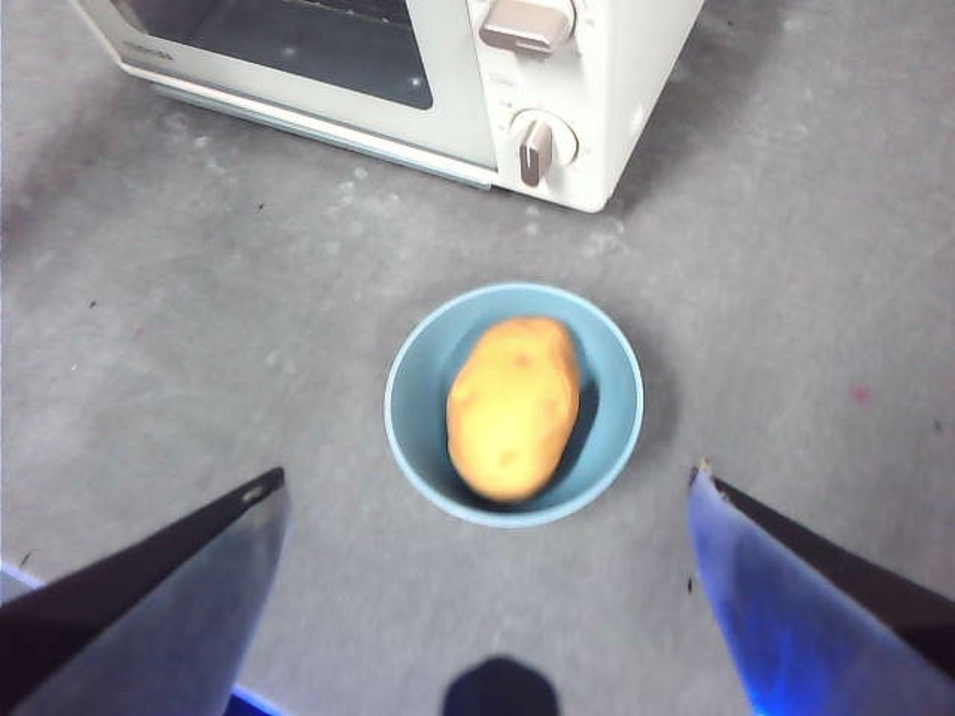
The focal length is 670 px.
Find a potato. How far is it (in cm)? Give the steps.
Position in the image: (515, 391)
Edges: (512, 319), (512, 500)
Apparent size = 500 - 319 = 181 px
Actual size ≈ 8.8 cm
Depth = focal length * actual size / apparent size = 670 * 8.8 / 181 = 32.6 cm
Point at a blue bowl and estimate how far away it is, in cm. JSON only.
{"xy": [436, 351], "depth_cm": 34.6}
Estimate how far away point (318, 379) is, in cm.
38.9
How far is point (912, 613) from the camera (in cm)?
8.1
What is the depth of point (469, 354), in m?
0.360
